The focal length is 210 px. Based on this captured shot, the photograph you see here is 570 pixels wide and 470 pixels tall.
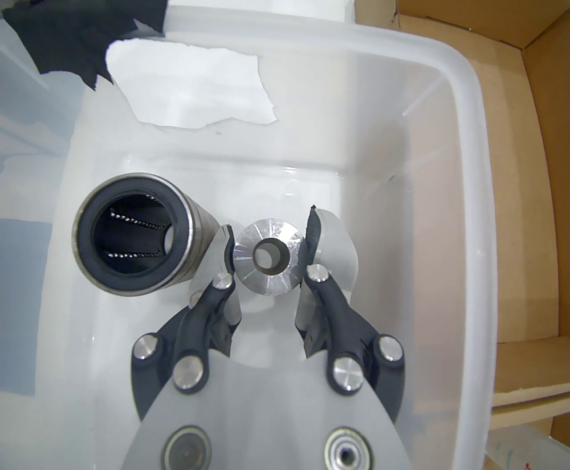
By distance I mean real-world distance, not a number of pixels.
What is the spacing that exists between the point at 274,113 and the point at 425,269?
10.4 cm

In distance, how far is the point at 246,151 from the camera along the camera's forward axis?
15.4cm

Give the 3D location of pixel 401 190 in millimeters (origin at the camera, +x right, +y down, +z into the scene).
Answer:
(62, -18, 103)

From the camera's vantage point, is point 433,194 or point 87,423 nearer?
point 433,194

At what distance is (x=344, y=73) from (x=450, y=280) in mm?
90

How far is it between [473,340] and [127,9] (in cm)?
16.1

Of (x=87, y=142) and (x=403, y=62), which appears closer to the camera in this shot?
(x=403, y=62)

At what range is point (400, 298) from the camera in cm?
9.7

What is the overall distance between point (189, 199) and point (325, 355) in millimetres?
81

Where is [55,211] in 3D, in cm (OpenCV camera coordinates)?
(-16.6, -1.1, 15.0)

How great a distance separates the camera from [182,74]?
9.1 cm

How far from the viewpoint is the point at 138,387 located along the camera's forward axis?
60 millimetres

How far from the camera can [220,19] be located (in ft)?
0.231

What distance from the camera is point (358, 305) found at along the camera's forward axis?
0.450 ft

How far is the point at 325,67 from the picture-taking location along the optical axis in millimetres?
83

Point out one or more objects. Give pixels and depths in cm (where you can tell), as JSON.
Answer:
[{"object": "silver bushing", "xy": [269, 255], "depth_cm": 11.1}, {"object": "linear bearing", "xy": [134, 232], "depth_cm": 11.0}, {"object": "clear bin", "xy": [467, 178]}]

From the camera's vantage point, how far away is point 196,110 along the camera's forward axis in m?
0.114

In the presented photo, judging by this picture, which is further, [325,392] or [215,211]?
[215,211]
